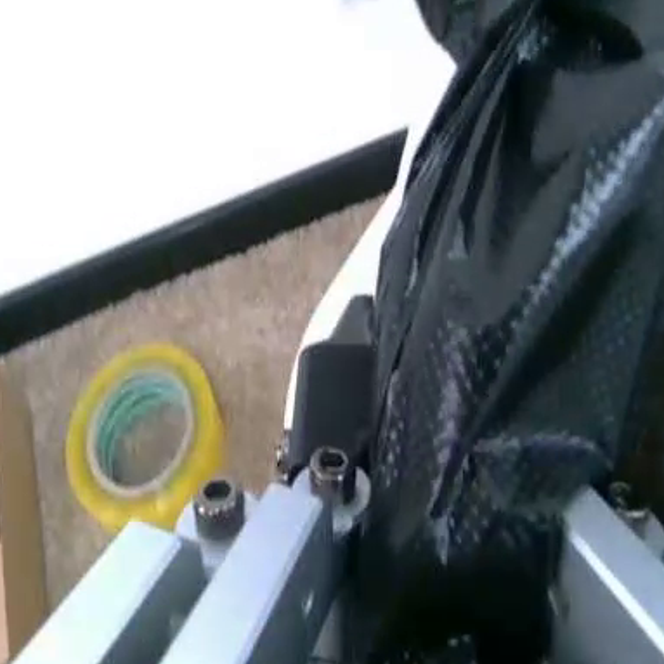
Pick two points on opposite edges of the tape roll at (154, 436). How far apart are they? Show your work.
True size ≈ 12.6 cm
Endpoints: (66, 442), (222, 432)
Size in pixels = √((222 - 66)² + (442 - 432)²) = 156 px
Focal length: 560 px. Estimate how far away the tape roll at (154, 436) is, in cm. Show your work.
Depth = focal length · true size / size in pixels = 560 · 12.6 / 156 = 45.2 cm
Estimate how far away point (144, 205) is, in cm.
50.8
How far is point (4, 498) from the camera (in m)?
0.429
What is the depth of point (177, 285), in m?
0.564
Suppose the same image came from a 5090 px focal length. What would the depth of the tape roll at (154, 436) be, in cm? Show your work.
Depth = focal length · true size / size in pixels = 5090 · 12.6 / 156 = 411.1 cm
